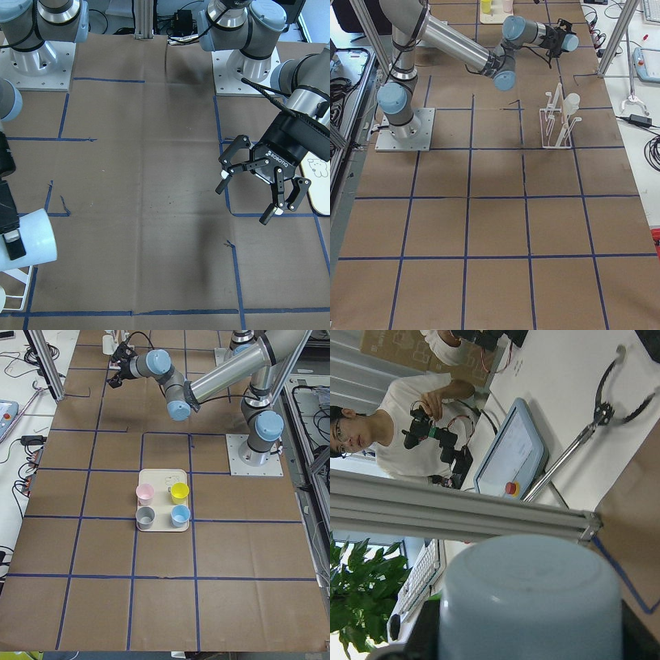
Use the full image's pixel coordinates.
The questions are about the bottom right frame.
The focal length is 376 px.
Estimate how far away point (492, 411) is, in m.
1.142
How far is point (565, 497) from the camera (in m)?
0.754
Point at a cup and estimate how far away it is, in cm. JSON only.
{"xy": [530, 610], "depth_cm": 10.0}
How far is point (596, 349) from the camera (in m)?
0.791
